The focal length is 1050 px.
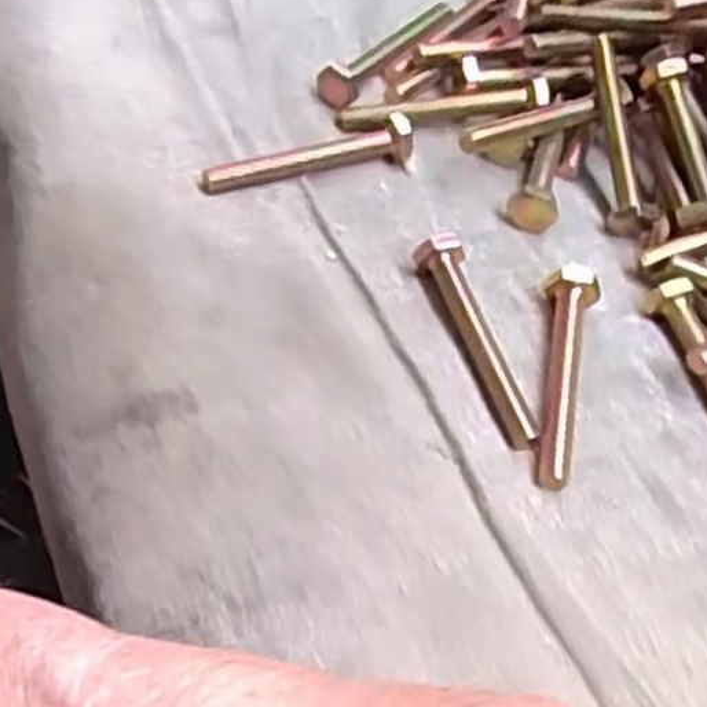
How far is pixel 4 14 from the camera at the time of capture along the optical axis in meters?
0.35

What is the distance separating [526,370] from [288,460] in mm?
74

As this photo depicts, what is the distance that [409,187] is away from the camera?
323mm

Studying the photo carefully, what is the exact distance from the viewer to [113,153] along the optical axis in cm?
30.8

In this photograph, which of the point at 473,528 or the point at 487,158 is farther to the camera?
the point at 487,158

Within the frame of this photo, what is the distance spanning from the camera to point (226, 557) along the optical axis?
236 millimetres

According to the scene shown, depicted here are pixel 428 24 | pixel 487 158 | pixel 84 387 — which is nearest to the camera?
pixel 84 387

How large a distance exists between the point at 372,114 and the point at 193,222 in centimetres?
7.5

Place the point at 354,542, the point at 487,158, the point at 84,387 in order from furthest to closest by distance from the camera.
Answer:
the point at 487,158
the point at 84,387
the point at 354,542

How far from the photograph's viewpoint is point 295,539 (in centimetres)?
23.9

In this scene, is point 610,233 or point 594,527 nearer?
point 594,527

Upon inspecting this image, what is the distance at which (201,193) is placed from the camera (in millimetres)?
307

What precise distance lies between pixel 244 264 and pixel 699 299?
12.9 cm

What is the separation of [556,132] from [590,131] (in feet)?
0.06

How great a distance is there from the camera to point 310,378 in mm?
270

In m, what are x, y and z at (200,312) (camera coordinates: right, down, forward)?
(-0.041, -0.011, 0.277)

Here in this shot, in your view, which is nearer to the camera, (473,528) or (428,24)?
(473,528)

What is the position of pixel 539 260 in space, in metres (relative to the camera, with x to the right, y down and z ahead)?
(0.054, -0.027, 0.312)

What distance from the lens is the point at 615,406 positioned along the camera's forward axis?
0.28 metres

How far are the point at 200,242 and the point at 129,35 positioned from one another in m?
0.10

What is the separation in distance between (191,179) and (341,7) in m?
0.11

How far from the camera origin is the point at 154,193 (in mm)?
302

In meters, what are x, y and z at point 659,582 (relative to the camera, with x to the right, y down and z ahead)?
(0.072, 0.054, 0.253)
